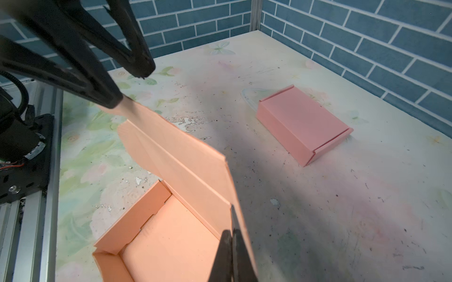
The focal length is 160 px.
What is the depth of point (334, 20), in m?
0.465
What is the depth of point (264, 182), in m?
0.281
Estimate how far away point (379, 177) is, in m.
0.287
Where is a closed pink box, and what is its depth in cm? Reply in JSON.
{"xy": [303, 125], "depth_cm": 30.2}
